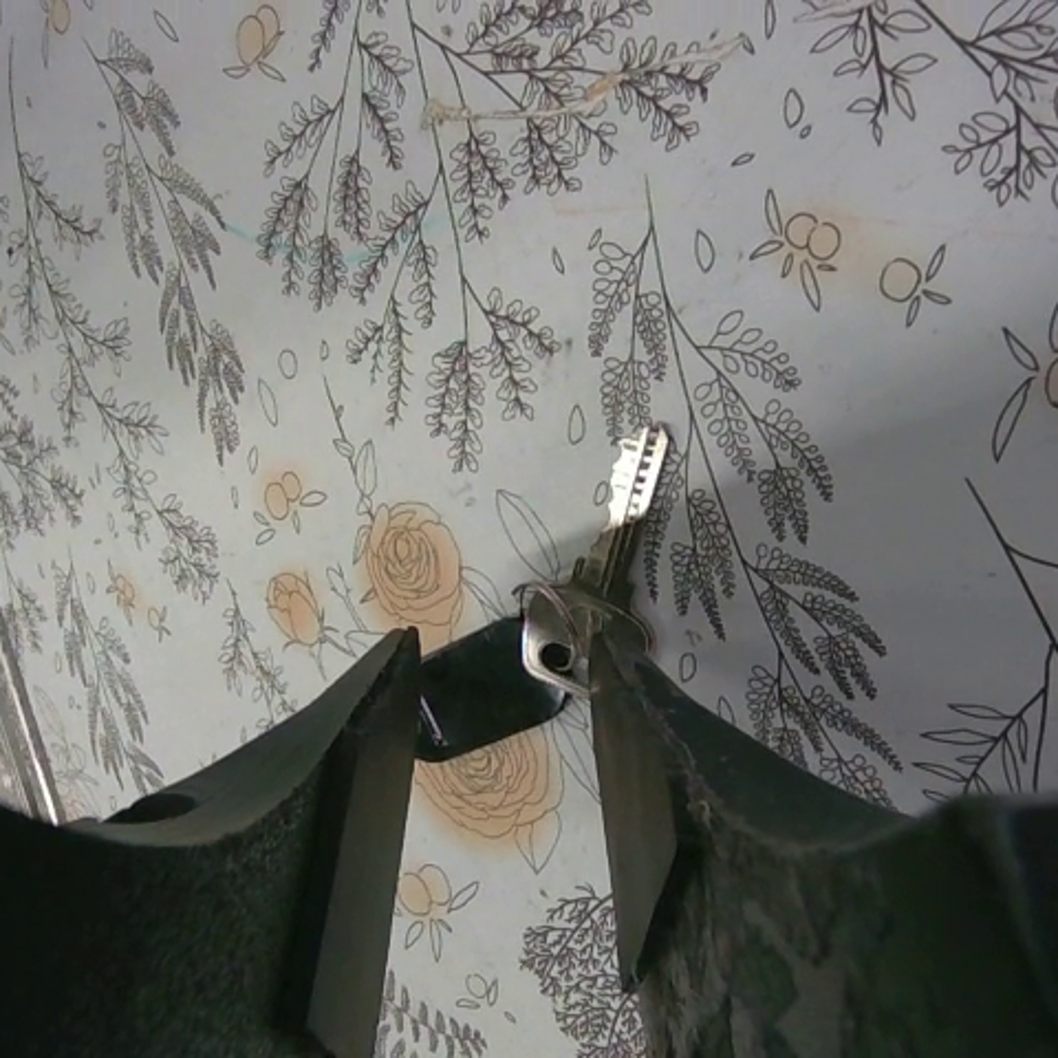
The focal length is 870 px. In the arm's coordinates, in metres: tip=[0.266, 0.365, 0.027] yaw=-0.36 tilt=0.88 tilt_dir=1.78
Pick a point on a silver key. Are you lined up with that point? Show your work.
Silver key: at (563, 616)
Spot straight below the gripper: (550, 627)
Gap right in the image: about 0.002 m
Gap up in the image: about 0.002 m
Image right, in the arm's axes = (cos(yaw), sin(yaw)) = (cos(-0.36), sin(-0.36)) = (0.936, -0.352)
Image up, in the arm's axes = (-sin(yaw), cos(yaw)) = (0.352, 0.936)
Move = gap right * image right + gap up * image up = 0.002 * (0.936, -0.352) + 0.002 * (0.352, 0.936) = (0.003, 0.001) m
Goal = tip + move = (0.266, 0.365) + (0.003, 0.001) = (0.269, 0.366) m
Distance to move = sqrt(0.003^2 + 0.001^2) = 0.003 m
Lined up (within 0.02 m)? 0.003 < 0.02, so yes
